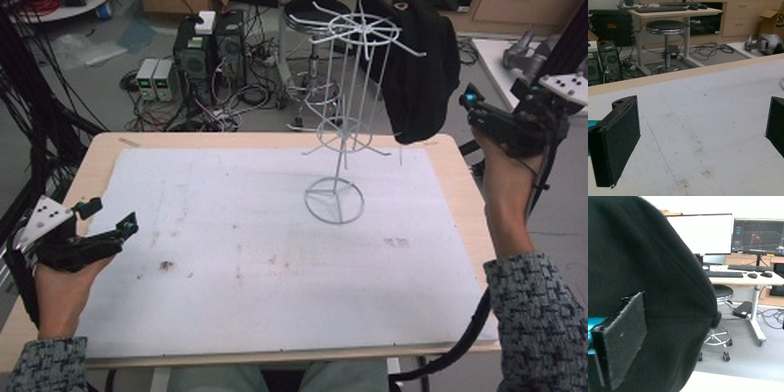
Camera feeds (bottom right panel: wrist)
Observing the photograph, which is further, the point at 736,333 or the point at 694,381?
the point at 736,333

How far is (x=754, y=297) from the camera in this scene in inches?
72.68

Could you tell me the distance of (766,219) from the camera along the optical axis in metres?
1.599

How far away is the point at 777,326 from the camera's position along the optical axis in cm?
197.3

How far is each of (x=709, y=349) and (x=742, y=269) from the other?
83.1cm

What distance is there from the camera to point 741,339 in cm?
174.6

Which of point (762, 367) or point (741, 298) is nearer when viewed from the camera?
point (762, 367)

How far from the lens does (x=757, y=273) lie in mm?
1617

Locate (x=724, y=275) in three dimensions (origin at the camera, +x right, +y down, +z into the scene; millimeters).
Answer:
(324, -156, 1496)

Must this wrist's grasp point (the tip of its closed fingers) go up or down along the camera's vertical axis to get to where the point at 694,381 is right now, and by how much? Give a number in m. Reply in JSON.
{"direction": "down", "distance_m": 0.233}

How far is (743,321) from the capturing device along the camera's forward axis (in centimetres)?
208.7

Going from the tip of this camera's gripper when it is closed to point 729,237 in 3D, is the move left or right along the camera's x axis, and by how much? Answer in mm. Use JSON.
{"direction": "right", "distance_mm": 393}

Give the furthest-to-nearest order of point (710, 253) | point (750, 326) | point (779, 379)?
point (750, 326) > point (710, 253) > point (779, 379)

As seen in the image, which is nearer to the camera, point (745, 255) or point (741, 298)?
point (741, 298)

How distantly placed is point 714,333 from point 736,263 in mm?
1185

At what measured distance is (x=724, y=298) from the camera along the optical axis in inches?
51.51

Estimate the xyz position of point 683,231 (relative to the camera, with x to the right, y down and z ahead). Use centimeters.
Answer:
(-2.4, -57.8, 164.4)

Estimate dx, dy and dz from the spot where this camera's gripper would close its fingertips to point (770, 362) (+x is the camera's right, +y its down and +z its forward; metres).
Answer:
(0.686, 0.567, 1.317)

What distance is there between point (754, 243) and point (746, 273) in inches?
12.63

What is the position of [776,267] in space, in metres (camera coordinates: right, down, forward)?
(1.233, -0.360, 2.328)

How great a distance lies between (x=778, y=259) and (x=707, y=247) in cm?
118.9

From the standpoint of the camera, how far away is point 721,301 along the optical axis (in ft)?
4.305

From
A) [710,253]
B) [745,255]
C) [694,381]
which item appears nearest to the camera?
[694,381]

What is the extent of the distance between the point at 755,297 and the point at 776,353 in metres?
0.580

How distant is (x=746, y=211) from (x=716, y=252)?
1397mm

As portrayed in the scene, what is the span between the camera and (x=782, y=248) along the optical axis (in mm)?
1607

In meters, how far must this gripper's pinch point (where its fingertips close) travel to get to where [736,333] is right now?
1.852
